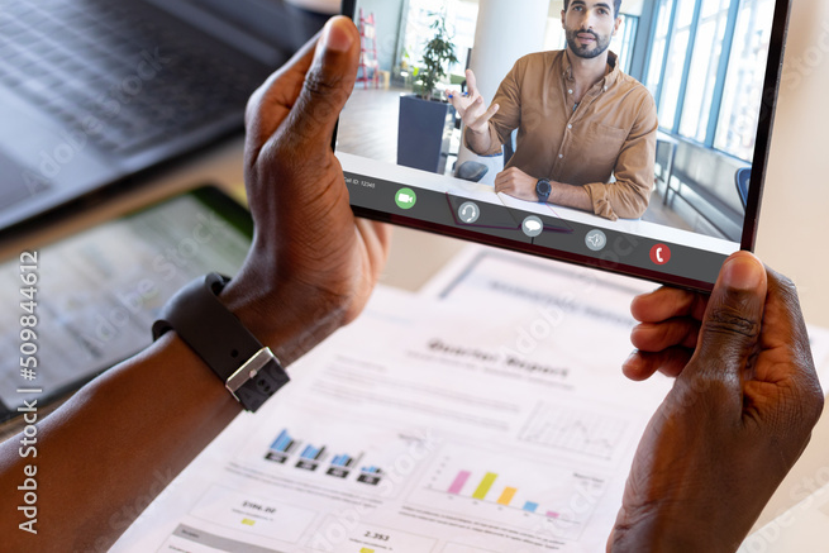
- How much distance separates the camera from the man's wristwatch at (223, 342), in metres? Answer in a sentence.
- From the viewpoint of this photo, the man's wristwatch at (223, 342) is 0.748 m away.
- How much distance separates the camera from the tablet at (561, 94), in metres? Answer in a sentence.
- From the viewpoint of this photo, the tablet at (561, 94) is 0.725 m away.
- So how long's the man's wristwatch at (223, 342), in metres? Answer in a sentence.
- In real life, the man's wristwatch at (223, 342) is about 0.066 m long.
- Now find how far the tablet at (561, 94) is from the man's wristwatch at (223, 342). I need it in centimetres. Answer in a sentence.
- The estimated distance from the tablet at (561, 94) to the man's wristwatch at (223, 342) is 20.1 cm.
